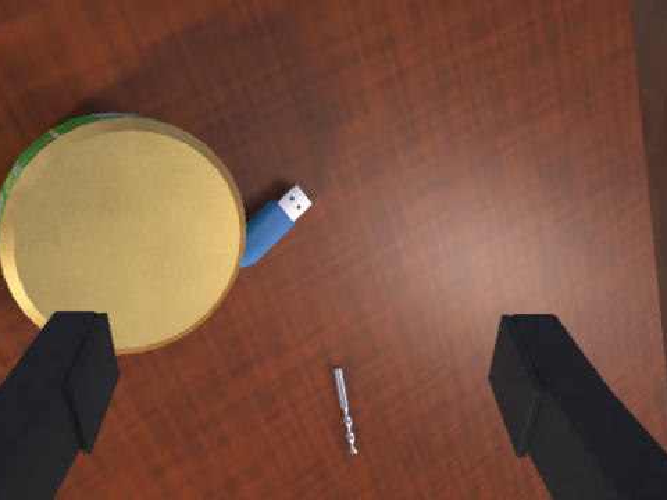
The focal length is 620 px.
lateral delta fingertips to the drill bit seen at (345, 406)
A. right by 22 mm
B. left by 22 mm
Answer: A
Along the line the hand is pointing, how far ahead of the fingertips does the can seen at (121, 228) lie?
A. 181 mm
B. 94 mm
C. 348 mm
Answer: B
Lateral shift needed to align the end effector with the can seen at (121, 228)?
A. right by 61 mm
B. left by 61 mm
Answer: B
What about the USB stick seen at (273, 222), within 300 mm of the jaw tips?
A. Yes
B. No
Answer: A
Which way is the point at (416, 167) from the gripper, left or right?
A. right
B. left
Answer: A
Measured only along the gripper's pointing direction, how far away from the fingertips is the drill bit seen at (345, 406)?
A. 214 mm
B. 89 mm
C. 138 mm
Answer: C
